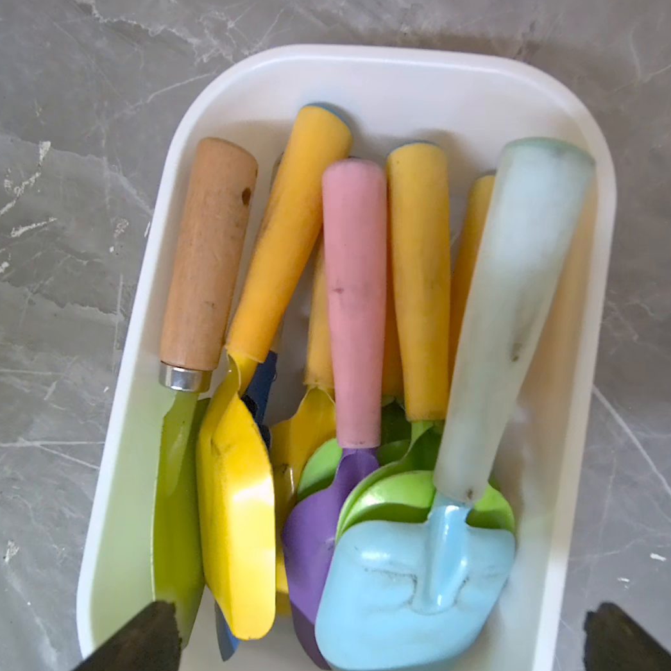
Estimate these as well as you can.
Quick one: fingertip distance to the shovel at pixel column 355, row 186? roughly 5.4 inches
